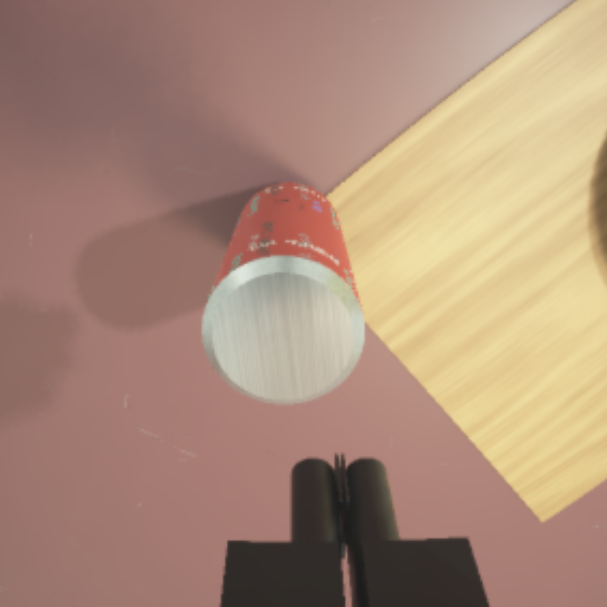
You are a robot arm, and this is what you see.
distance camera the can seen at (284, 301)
roughly 18.1 cm
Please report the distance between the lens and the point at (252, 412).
roughly 35.6 cm
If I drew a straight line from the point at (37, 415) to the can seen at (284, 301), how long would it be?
roughly 25.4 cm
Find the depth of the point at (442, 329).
roughly 33.3 cm
